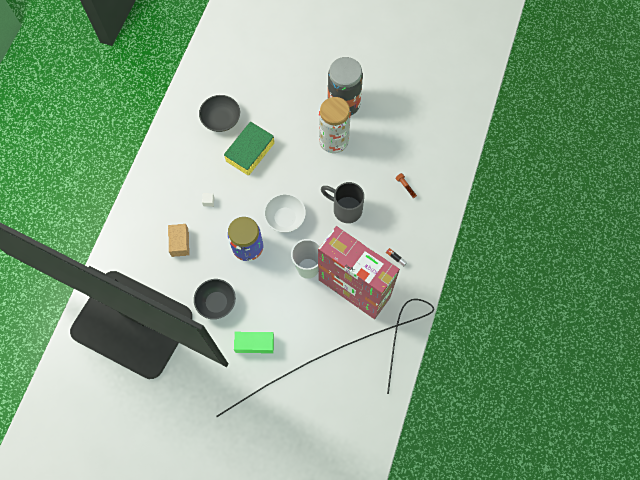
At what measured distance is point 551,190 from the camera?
250.4 centimetres

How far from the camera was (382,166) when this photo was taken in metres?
1.66

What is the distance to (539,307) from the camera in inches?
92.93

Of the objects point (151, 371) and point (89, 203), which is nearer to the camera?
point (151, 371)

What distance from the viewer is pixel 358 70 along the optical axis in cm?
158.3

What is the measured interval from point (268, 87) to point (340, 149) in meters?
0.24

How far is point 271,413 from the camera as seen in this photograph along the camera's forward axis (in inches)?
57.84

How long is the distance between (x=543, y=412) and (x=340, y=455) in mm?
1041

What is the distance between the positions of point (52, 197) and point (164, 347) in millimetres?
1218

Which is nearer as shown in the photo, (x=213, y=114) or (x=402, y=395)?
(x=402, y=395)

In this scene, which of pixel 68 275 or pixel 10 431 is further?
pixel 10 431

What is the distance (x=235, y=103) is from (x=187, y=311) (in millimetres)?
502

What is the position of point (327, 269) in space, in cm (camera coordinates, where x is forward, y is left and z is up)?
(144.9, -1.5, -5.9)

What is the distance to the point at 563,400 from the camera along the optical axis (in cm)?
225.8

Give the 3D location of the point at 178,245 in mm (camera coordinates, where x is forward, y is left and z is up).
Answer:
(1557, 305, -12)

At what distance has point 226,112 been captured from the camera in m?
1.70

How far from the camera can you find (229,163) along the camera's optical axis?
1.66 m

